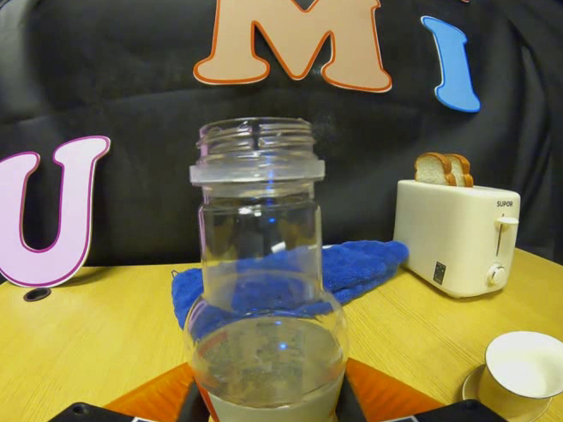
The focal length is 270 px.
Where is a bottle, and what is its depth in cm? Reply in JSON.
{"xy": [264, 327], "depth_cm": 7.7}
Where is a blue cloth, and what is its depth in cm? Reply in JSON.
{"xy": [360, 262], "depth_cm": 34.8}
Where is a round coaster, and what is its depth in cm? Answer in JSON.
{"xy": [470, 388], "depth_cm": 12.6}
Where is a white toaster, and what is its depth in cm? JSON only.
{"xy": [455, 220], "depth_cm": 27.8}
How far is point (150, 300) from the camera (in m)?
0.325
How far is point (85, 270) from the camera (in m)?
0.423
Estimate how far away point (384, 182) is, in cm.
46.7
